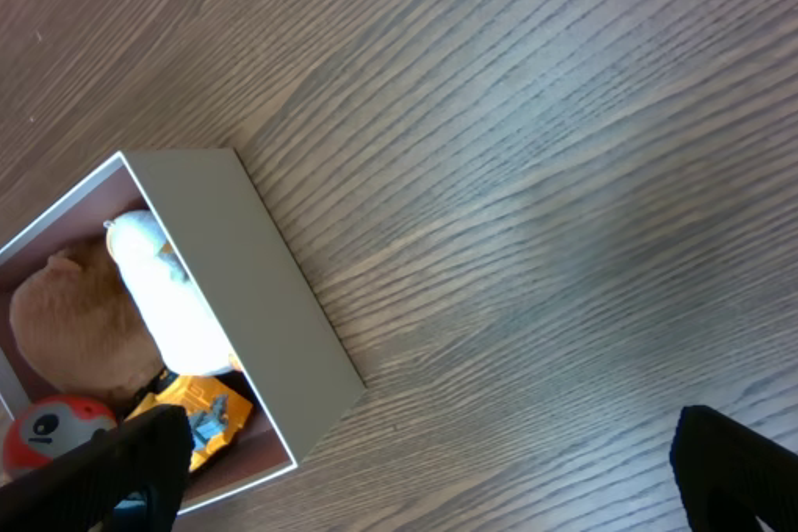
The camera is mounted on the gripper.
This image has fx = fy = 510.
> Left/right offset of the brown plush with respect to the end effector?
1. left 8.5 inches
2. right 8.5 inches
1
> sideways offset the red ball vs gripper
1. right 8.9 inches
2. left 8.9 inches
2
> If we only count the gripper's forward direction, how far is the brown plush from the fingertips?
1. 4.6 inches
2. 7.7 inches
2
